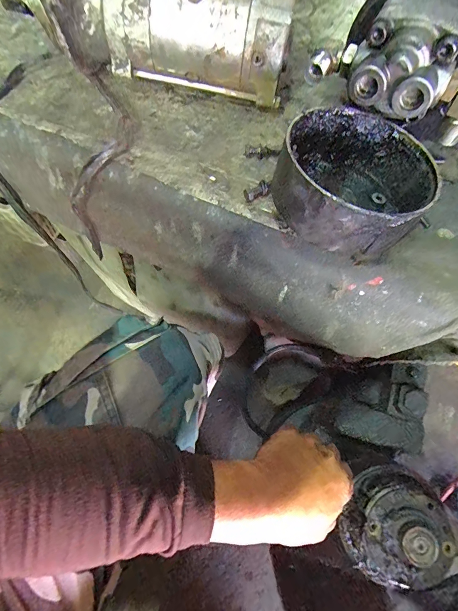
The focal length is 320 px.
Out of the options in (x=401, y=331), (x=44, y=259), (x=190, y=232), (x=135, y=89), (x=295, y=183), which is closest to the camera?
(x=295, y=183)

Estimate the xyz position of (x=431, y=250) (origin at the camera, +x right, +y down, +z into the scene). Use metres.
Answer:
(0.164, -0.044, 0.259)

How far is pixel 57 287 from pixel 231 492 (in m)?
0.75

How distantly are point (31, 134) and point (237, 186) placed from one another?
0.20 metres

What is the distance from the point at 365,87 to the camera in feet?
0.82

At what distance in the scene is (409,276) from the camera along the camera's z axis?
0.25 m

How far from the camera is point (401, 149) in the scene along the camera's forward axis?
0.25m

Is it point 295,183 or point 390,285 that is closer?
point 295,183

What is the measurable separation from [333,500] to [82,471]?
0.716ft

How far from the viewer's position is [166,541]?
9.58 inches

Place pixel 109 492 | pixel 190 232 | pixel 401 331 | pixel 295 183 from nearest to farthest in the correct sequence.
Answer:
pixel 295 183 < pixel 109 492 < pixel 401 331 < pixel 190 232

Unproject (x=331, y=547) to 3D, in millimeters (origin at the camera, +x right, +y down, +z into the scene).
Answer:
(139, 329, 434)

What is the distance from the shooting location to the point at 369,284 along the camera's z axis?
25.1 centimetres

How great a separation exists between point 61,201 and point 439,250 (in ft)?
1.17

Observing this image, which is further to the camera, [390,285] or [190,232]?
[190,232]

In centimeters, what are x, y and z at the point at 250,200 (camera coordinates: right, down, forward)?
(1.8, -8.8, 27.0)

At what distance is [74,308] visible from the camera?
2.665ft

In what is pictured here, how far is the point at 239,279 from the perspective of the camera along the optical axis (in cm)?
30.5

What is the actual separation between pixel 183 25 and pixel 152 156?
0.354 ft

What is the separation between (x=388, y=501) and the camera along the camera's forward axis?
1.002ft

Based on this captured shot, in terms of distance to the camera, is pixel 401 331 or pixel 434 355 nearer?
pixel 401 331

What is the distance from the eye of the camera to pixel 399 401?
0.41m

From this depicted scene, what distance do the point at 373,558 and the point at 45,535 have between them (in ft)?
0.92
